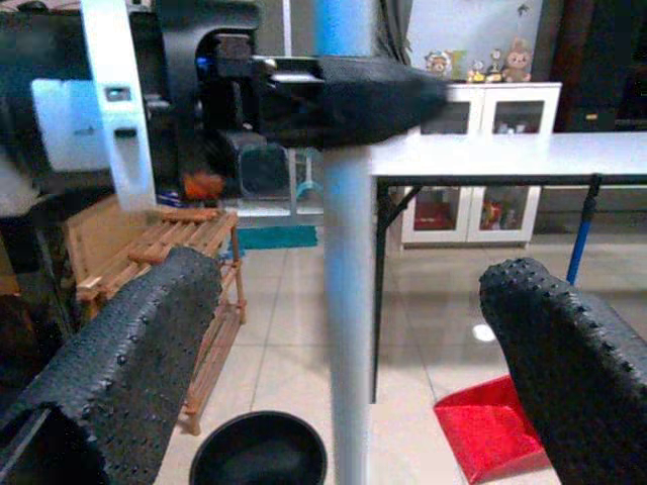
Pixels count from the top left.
Q: From the camera's point of view, which is nearer: pixel (197, 470) or pixel (99, 265)?
A: Pixel (197, 470)
Q: Distance of pixel (304, 443) from the lens? I need it in centimetres.
A: 90.4 cm
Q: Estimate the camera's range to pixel (185, 15). I need it in centimetres.
A: 12.2 cm
Q: Let me know the depth of pixel (290, 443). I need it in centimetres.
A: 92.2 cm
Q: Tell me how far into the scene pixel (553, 326) sits, measured from the camera. I need it in centimetres.
A: 7.3 cm
Q: What's the camera depth reading for pixel (102, 134)? I need it in centimetres.
A: 12.0 cm
Q: Find the real distance, not the image one, between pixel (304, 443) and pixel (197, 470). I need it in centimetres.
A: 23.1 cm
